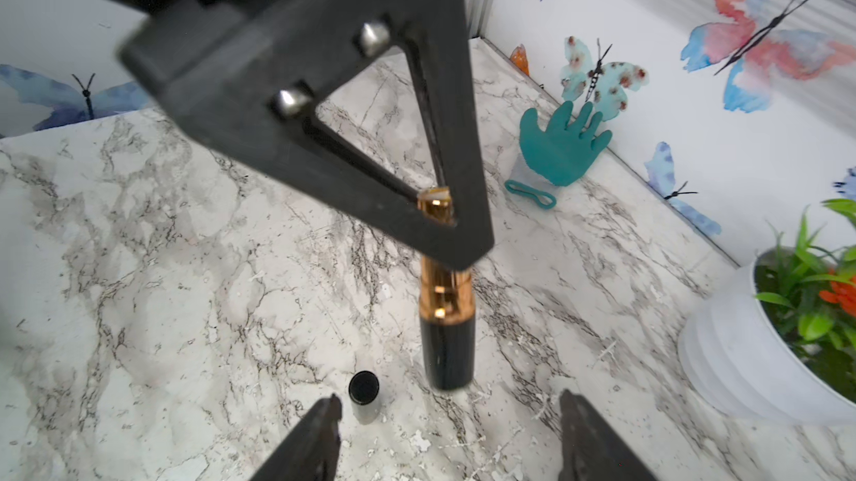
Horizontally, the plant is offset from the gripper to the right.
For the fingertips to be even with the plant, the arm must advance 12.0 centimeters.
